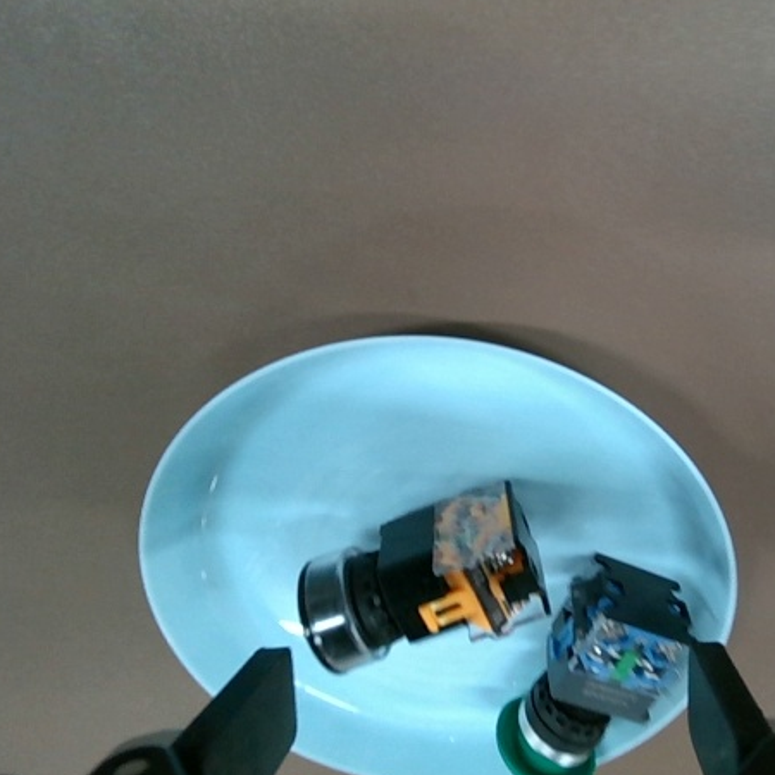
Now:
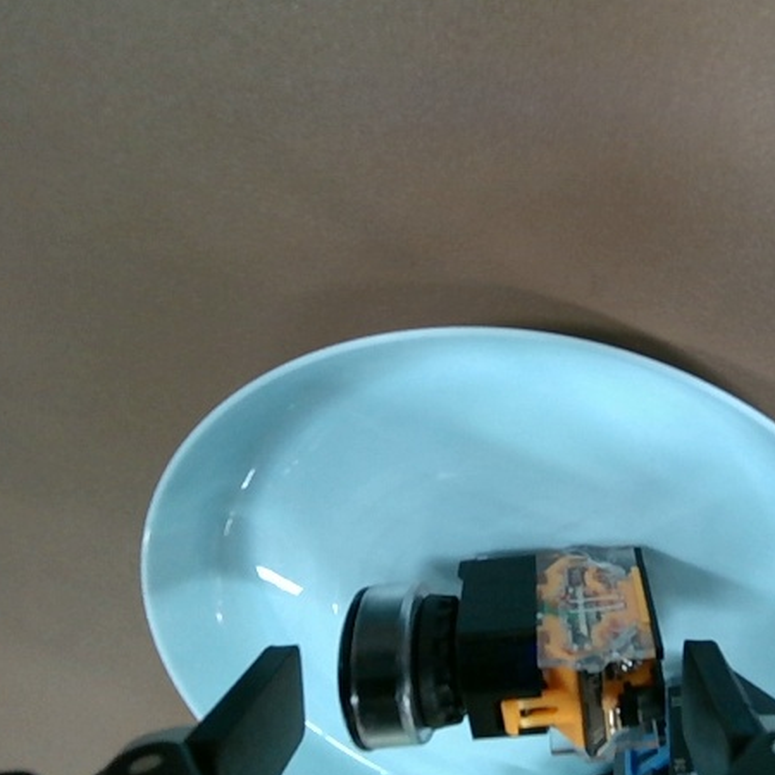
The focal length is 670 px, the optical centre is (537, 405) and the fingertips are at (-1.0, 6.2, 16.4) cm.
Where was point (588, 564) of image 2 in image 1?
[472, 501]
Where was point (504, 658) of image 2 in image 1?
[413, 577]
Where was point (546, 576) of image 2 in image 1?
[442, 516]
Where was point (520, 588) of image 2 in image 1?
[422, 529]
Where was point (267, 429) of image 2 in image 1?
[218, 446]
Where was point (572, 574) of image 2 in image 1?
[461, 510]
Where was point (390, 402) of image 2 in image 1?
[299, 411]
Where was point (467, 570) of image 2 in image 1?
[385, 530]
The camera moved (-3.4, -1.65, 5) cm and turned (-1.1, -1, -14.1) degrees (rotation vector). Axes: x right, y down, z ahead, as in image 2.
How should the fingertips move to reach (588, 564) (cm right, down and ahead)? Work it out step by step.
In image 1: (472, 501)
Lens distortion: small
Without the rotation = (472, 501) rotated by (1.1, 1, 14.1) degrees = (464, 471)
Parallax in x = 464 - 588 = -124 px
Pixels from centre = 464 - 537 = -73 px
Depth = (focal length * move right - pixels from centre * move ahead) / parallax = (670 * (-3.4) - (-73) * 5) / (-124) = (-2278 - (-365)) / (-124) = -1913 / (-124) = 15.4 cm
Right of the camera = (x - centre x) * depth / focal length = (588 - 537) * 15.4 / 670 = 1.2 cm
Down from the camera = (y - centre y) * depth / focal length = (564 - 405) * 15.4 / 670 = 3.7 cm
Offset = (right, down, depth) - fingertips = (1.2, 3.7, 15.4) - (-1.0, 6.2, 16.4) = (2.2, -2.5, -1.0) cm
Between the fingers? no
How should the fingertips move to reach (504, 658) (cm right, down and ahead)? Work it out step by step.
In image 1: (413, 577)
Lens distortion: small
Without the rotation = (413, 577) rotated by (1.1, 1, 14.1) degrees = (389, 529)
Parallax in y = 529 - 658 = -129 px
Pixels from centre = 529 - 405 = 124 px
Depth = (focal length * move down - pixels from centre * move ahead) / parallax = (670 * (-1.65) - 124 * 5) / (-129) = (-1105.5 - 620) / (-129) = -1725.5 / (-129) = 13.4 cm
Right of the camera = (x - centre x) * depth / focal length = (504 - 537) * 13.4 / 670 = -0.7 cm
Down from the camera = (y - centre y) * depth / focal length = (658 - 405) * 13.4 / 670 = 5.1 cm
Offset = (right, down, depth) - fingertips = (-0.7, 5.1, 13.4) - (-1.0, 6.2, 16.4) = (0.3, -1.1, -3.0) cm
Between the fingers? maybe
